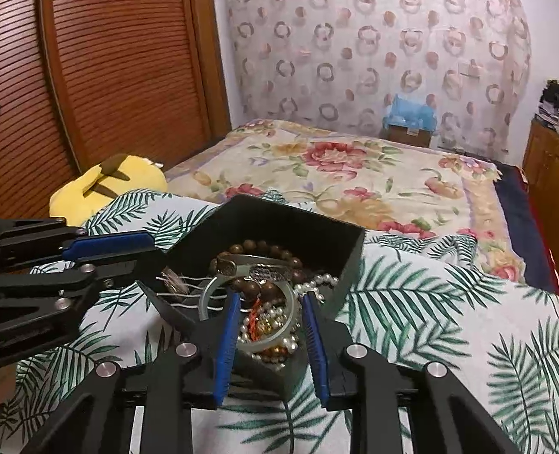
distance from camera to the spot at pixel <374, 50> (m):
1.500
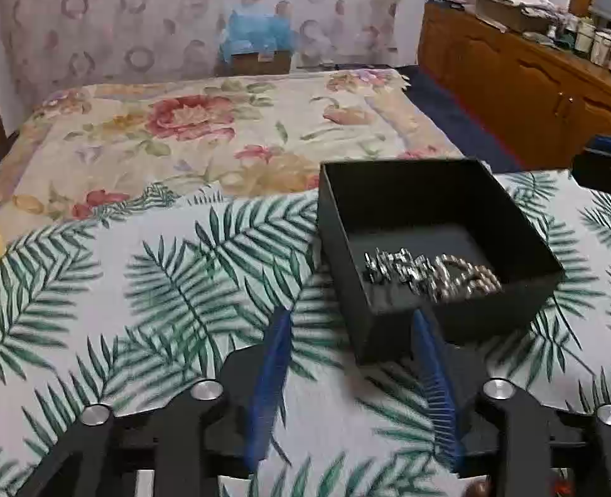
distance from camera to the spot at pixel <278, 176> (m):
0.822
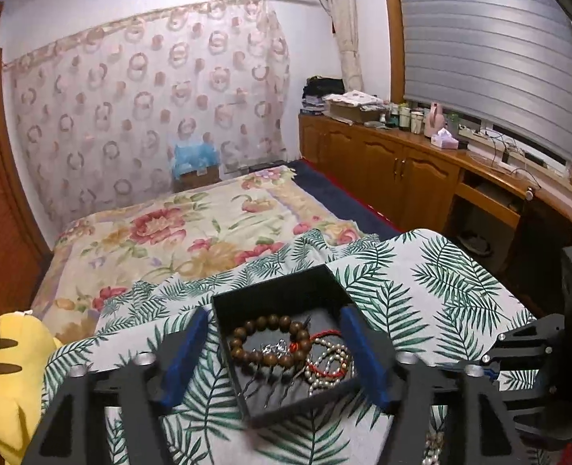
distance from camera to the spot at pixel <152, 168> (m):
1.717
